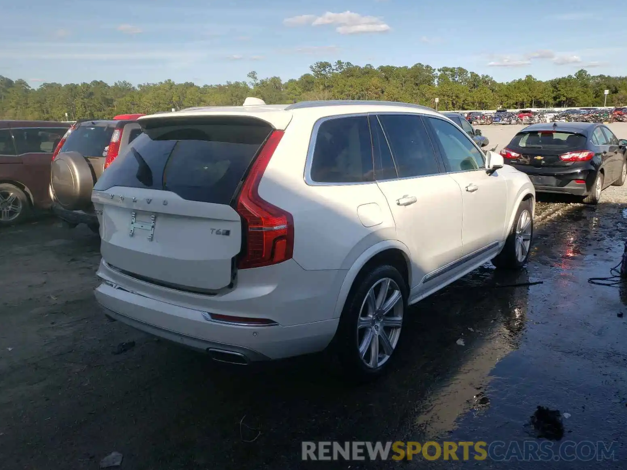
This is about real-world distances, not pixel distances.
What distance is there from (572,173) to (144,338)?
9039 mm

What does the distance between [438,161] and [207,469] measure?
3102 mm

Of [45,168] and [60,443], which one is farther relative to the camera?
[45,168]

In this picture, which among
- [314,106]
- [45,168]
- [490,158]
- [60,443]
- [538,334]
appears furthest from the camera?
[45,168]

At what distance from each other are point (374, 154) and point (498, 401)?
192 centimetres

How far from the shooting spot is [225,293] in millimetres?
2868

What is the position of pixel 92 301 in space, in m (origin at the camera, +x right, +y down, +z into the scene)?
(-2.31, 0.70, 5.21)

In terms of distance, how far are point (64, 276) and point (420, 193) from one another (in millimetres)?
4529

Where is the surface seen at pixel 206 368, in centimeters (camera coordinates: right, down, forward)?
(-82, 103, 382)

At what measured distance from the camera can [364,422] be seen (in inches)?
122

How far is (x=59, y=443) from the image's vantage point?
292 centimetres

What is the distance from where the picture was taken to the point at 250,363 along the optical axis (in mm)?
2987

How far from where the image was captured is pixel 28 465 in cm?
273

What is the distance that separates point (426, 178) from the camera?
162 inches

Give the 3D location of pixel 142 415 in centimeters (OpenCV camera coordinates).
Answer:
(-109, 116, 318)

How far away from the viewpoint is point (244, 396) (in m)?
3.42

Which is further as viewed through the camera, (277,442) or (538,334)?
(538,334)

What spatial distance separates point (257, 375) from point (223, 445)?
0.86m

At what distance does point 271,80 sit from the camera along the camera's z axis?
44841 mm

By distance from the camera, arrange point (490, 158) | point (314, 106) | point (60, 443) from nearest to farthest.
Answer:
point (60, 443) → point (314, 106) → point (490, 158)

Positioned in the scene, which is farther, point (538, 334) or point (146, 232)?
point (538, 334)

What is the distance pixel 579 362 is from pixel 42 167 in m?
9.11

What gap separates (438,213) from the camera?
4.13 metres
